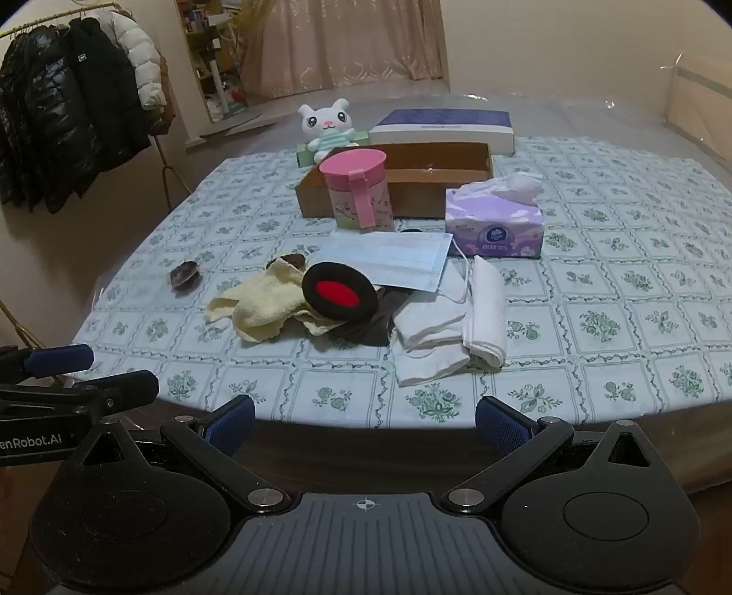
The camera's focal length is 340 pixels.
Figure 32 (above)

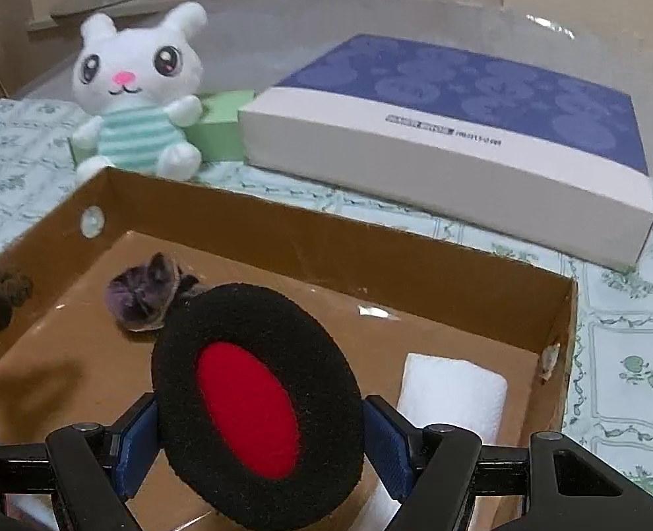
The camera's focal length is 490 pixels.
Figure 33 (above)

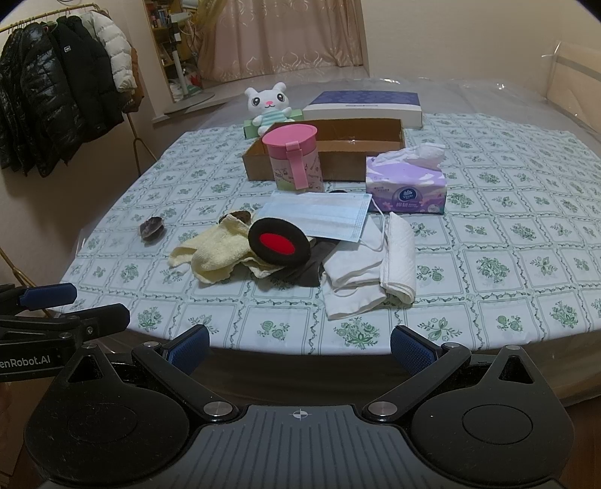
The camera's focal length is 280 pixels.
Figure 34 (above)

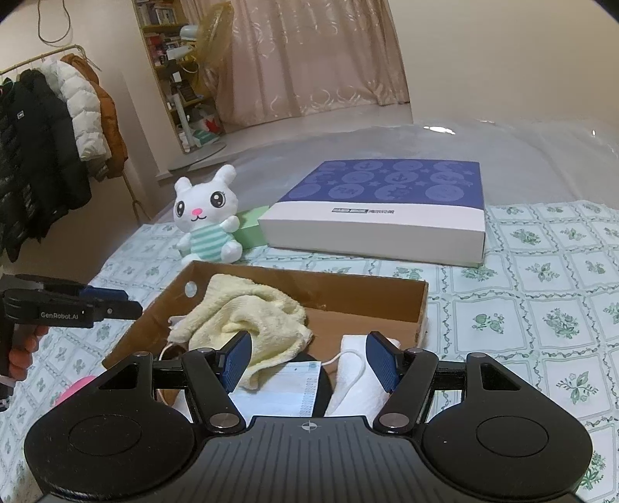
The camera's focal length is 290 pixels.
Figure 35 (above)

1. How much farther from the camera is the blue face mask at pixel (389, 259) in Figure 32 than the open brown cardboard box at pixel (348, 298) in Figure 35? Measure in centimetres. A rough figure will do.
8 centimetres.
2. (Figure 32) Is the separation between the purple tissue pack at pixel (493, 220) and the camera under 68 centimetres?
Yes.
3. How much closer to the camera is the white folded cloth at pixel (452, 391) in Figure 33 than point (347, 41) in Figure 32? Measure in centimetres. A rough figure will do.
148 centimetres.
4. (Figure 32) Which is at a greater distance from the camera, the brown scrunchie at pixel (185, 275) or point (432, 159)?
Point (432, 159).
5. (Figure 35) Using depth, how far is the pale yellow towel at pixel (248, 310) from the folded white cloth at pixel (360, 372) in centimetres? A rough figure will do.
Around 13 centimetres.
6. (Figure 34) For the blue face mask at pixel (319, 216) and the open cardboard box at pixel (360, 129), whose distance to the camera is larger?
The open cardboard box.
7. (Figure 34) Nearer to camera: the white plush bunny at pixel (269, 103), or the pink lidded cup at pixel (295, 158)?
The pink lidded cup.
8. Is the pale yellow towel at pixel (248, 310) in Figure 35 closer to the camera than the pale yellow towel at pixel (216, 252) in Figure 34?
Yes.
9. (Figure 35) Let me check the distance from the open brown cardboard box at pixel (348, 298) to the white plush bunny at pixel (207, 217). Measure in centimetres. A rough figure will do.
Around 28 centimetres.
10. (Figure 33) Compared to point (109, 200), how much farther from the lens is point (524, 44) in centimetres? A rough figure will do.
Around 38 centimetres.
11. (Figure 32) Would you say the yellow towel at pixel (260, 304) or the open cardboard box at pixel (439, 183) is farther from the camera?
The open cardboard box.
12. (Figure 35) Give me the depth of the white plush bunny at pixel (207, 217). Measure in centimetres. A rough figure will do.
Around 46 centimetres.
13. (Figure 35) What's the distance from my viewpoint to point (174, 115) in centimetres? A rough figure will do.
Around 158 centimetres.
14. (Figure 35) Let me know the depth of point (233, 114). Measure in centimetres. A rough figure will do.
Around 192 centimetres.
